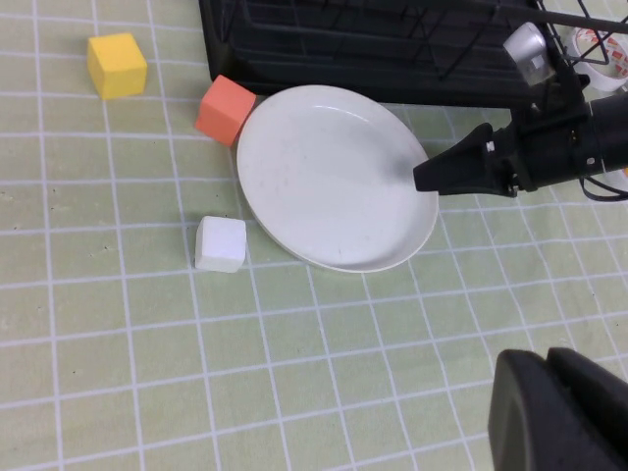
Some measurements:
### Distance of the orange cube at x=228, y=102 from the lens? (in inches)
Its depth is about 20.1 inches.

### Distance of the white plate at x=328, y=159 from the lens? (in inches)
Its depth is about 22.4 inches.

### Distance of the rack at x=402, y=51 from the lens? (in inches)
Its depth is about 25.1 inches.

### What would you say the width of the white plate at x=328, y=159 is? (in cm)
19.4 centimeters wide.

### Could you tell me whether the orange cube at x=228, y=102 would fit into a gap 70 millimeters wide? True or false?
true

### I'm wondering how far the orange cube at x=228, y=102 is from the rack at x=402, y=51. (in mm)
It's about 228 millimeters.

